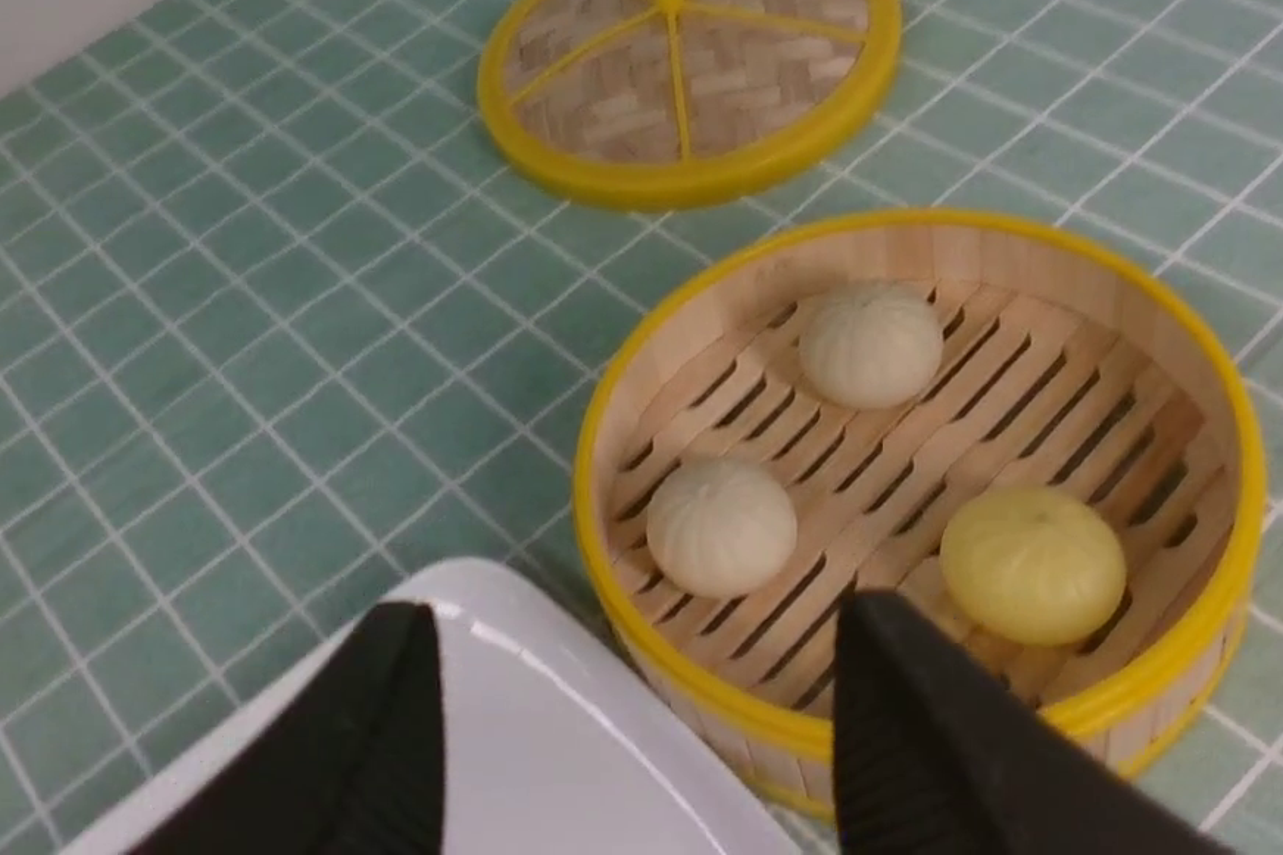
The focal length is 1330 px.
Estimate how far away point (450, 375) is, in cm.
61.9
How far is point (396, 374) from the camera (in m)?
0.627
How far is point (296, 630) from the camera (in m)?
0.541
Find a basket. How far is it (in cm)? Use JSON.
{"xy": [1086, 396], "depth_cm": 49.4}
